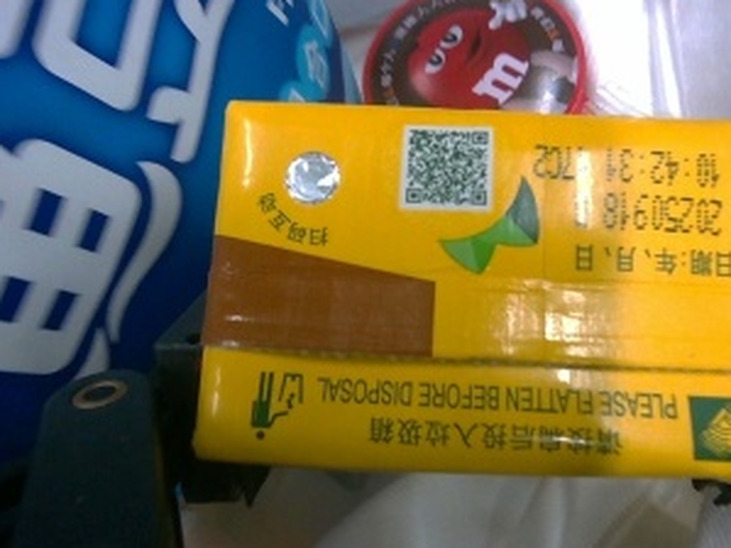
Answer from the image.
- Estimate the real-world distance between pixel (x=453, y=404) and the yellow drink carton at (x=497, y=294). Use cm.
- 1.5cm
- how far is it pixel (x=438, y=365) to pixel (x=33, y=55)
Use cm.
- 7.2cm
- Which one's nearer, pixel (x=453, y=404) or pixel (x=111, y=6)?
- pixel (x=453, y=404)
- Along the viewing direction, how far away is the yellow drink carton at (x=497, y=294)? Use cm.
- 6.7cm
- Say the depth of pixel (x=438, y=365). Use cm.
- 6.7cm
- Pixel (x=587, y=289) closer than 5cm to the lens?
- no
